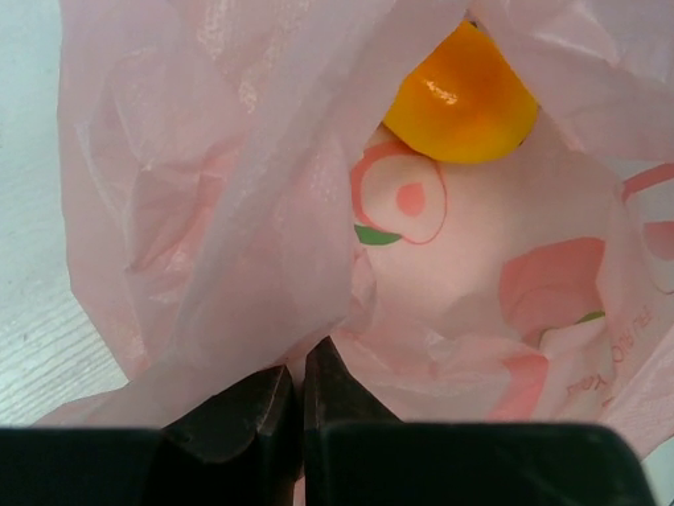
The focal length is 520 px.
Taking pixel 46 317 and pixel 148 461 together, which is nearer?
pixel 148 461

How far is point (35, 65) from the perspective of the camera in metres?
0.24

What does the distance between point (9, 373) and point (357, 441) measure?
0.21 meters

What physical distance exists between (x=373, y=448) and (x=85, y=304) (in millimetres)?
211

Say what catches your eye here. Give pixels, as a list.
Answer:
- glossy orange fruit (460,97)

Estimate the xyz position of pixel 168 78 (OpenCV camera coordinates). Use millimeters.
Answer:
(-59, -61, 183)

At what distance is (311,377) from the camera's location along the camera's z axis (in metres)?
0.11

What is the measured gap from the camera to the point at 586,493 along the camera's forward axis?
0.03 metres

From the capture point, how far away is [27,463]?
0.03 meters

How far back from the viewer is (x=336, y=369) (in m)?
0.11

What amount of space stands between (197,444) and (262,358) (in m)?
0.05

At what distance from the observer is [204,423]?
0.08 meters

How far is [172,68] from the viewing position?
0.604 ft

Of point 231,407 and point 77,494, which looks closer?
point 77,494

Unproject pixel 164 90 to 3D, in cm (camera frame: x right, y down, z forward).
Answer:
(-6.0, -5.7, 18.2)

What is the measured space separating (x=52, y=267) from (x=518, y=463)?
229mm

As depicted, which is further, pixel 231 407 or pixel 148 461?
pixel 231 407

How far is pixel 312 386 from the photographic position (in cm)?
10.2
